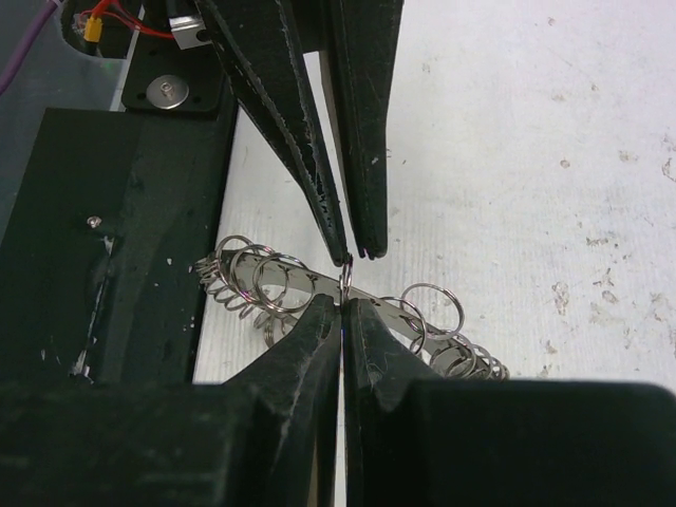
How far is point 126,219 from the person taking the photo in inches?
12.05

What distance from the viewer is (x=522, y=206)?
31.4 centimetres

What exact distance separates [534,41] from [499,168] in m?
0.127

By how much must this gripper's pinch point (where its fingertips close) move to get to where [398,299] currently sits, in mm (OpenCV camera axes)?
(37, 11, 139)

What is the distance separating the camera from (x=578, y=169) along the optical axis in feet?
1.065

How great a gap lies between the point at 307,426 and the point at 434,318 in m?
0.228

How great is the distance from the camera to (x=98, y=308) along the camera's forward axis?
0.286 m

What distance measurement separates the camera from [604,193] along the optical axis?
318mm

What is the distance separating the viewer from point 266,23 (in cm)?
10.5

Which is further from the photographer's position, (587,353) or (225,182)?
(225,182)

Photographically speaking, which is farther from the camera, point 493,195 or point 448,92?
point 448,92

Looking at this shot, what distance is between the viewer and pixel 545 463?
31 mm

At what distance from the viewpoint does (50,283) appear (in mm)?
290

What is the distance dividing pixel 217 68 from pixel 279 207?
0.401 ft

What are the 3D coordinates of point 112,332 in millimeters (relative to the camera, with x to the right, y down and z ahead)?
(-137, 48, 281)

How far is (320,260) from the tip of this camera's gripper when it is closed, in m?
0.151

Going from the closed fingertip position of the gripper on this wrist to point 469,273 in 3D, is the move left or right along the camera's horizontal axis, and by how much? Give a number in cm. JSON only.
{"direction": "right", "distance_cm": 8.5}

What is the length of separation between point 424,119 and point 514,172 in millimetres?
76

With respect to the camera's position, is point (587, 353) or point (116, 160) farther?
point (116, 160)

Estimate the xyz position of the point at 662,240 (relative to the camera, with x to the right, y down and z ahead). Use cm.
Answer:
(22.3, -0.9, 30.6)

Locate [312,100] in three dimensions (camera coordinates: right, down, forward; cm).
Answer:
(-0.6, -3.9, 11.7)

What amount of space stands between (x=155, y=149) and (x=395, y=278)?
0.622ft

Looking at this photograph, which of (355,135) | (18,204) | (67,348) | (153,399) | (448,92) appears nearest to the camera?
(153,399)

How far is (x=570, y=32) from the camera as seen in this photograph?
36.9cm

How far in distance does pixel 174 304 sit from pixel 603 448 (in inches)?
11.20

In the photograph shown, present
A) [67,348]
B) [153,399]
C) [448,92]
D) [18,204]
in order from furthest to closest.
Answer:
[448,92]
[18,204]
[67,348]
[153,399]

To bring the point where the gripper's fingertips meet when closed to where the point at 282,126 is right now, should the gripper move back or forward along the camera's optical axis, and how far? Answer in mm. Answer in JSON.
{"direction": "back", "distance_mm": 33}
